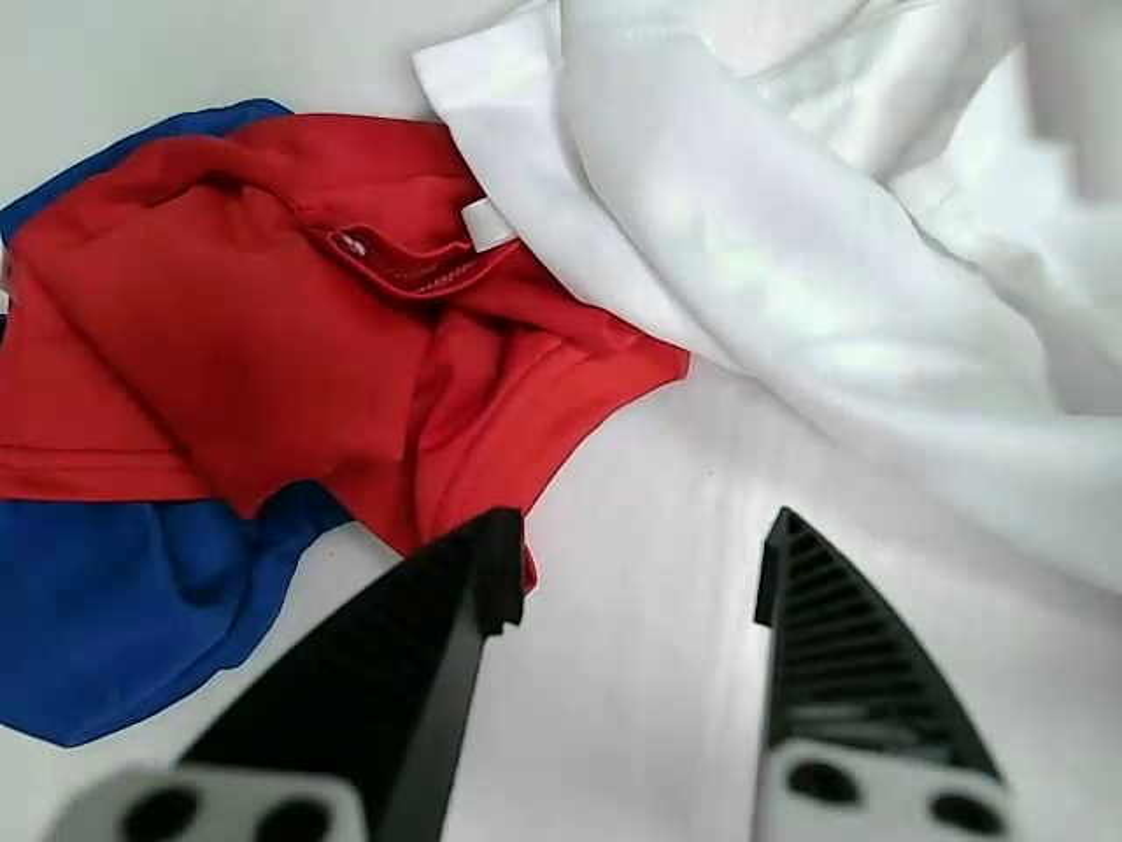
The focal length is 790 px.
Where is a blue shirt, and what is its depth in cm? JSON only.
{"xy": [121, 651], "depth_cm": 24.5}
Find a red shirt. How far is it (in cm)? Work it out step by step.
Position in the image: (283, 297)
Endpoints: (324, 484), (374, 120)
Span in the image = √((374 - 324)² + (484 - 120)²) = 367 px
Actual span ≈ 12.3 cm
Depth = focal length · actual span / span in the image = 790 · 12.3 / 367 = 26.5 cm
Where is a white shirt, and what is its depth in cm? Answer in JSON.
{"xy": [824, 248], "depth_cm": 24.2}
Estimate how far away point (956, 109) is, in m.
0.232
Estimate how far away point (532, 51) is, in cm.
26.3
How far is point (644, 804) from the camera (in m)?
0.261
